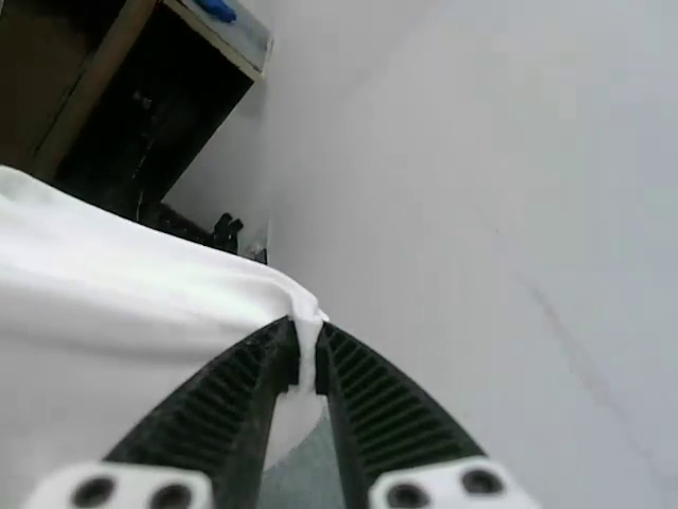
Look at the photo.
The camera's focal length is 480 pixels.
Measured from the camera, the spot at (x=510, y=257) is 59.5 centimeters away.
Measured from the camera, the spot at (x=324, y=172) is 100.2 centimeters away.
Measured from the camera, the spot at (x=303, y=104) is 111.2 centimeters away.
Measured from the camera, the spot at (x=610, y=113) is 54.6 centimeters away.
